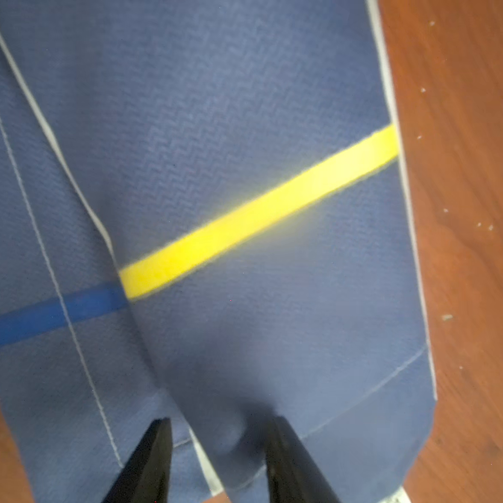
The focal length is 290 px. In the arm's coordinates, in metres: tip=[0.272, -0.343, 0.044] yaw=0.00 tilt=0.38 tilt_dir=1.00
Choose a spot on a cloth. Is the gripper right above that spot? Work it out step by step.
Cloth: pixel (196, 102)
Going straight down, the gripper lands at: (207, 372)
Offset right in the picture: about -0.009 m
Offset up in the picture: about 0.088 m
Picture right, in the arm's axes = (cos(yaw), sin(yaw)) = (cos(0.00), sin(0.00)) = (1.000, 0.000)
Picture up, in the arm's axes = (-sin(yaw), cos(yaw)) = (0.000, 1.000)
Move = offset right * picture right + offset up * picture up = -0.009 * (1.000, 0.000) + 0.088 * (0.000, 1.000) = (-0.009, 0.088) m
New position = tip + move = (0.272, -0.343) + (-0.009, 0.088) = (0.263, -0.255) m
Length of the move = sqrt((-0.009)^2 + 0.088^2) = 0.088 m
Lined up (within 0.02 m)? 0.088 >= 0.02, so no
